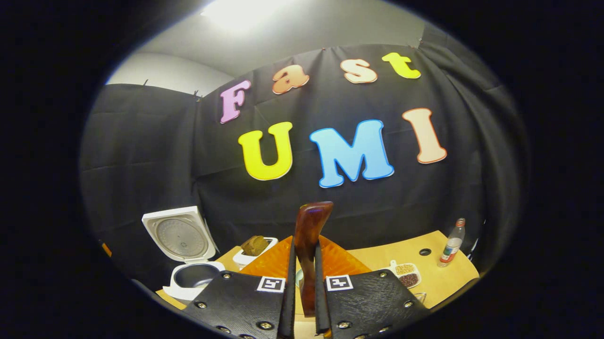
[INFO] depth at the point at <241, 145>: 0.889 meters
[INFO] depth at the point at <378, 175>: 0.648 meters
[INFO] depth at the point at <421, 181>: 0.562 meters
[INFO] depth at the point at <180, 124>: 0.929 meters
